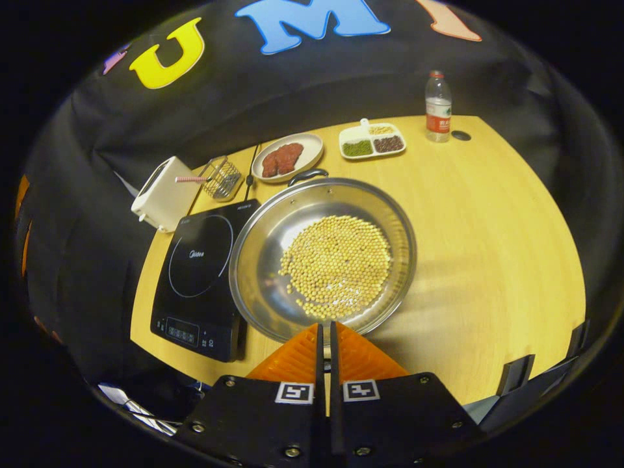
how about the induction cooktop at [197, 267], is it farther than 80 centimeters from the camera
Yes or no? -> No
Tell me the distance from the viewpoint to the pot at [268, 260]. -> About 31.4 centimeters
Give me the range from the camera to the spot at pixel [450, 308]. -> About 23.7 centimeters
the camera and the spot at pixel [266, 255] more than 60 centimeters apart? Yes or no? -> No
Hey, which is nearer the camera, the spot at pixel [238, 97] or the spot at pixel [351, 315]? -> The spot at pixel [351, 315]
